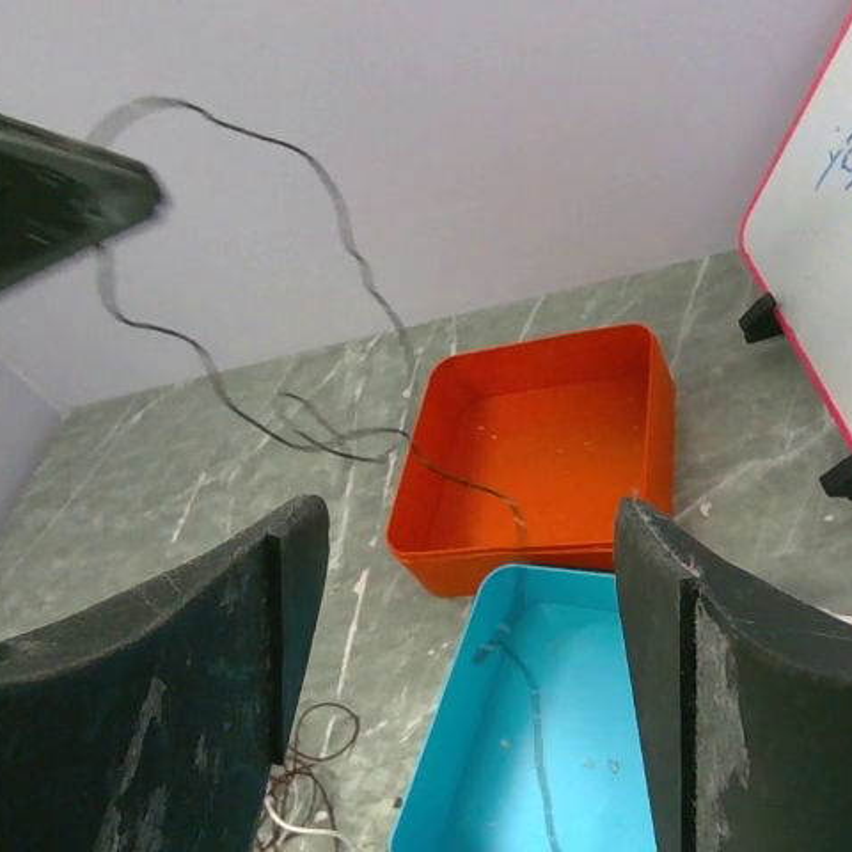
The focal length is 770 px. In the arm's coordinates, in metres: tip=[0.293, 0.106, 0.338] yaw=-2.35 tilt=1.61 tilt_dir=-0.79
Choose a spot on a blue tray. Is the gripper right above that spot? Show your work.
Blue tray: at (529, 781)
Where the gripper would land: below the image
Error right in the image ~ -0.112 m
Error up in the image ~ 0.059 m
Image right, in the arm's axes = (cos(yaw), sin(yaw)) = (cos(-2.35), sin(-2.35)) = (-0.703, -0.711)
Image up, in the arm's axes = (-sin(yaw), cos(yaw)) = (0.711, -0.703)
Move = error right * image right + error up * image up = -0.112 * (-0.703, -0.711) + 0.059 * (0.711, -0.703) = (0.121, 0.038) m
Goal = tip + move = (0.293, 0.106) + (0.121, 0.038) = (0.414, 0.144) m
Length of the move = sqrt(0.121**2 + 0.038**2) = 0.127 m
Lined up (within 0.02 m)? 0.127 >= 0.02, so no
